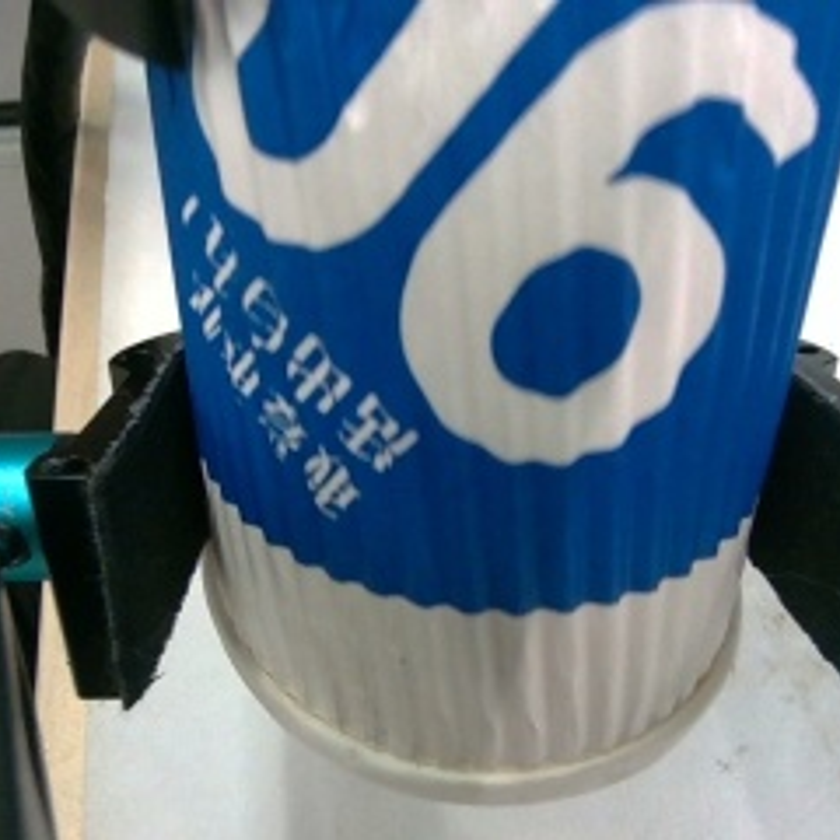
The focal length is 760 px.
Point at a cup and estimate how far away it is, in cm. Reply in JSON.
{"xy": [498, 190], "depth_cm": 5.6}
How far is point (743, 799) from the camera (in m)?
0.14
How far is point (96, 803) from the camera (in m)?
0.14
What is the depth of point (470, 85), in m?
0.05
